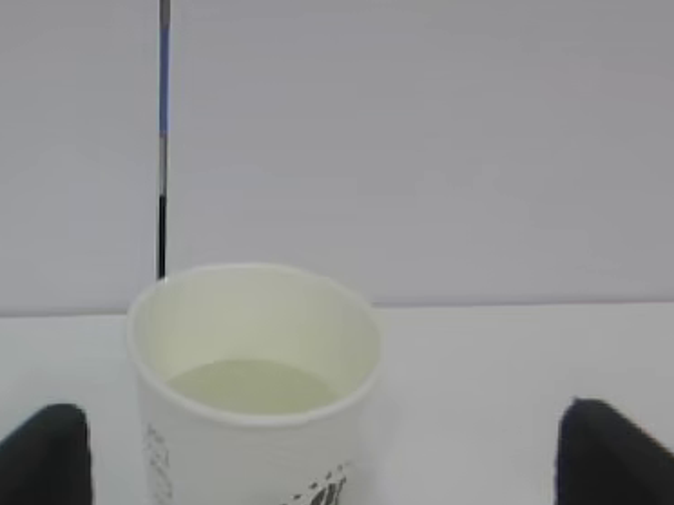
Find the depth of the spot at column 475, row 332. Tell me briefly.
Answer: About 52.1 cm.
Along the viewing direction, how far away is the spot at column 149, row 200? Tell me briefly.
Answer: 47.9 cm from the camera.
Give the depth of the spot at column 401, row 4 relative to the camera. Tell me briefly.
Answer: 45.1 cm, roughly.
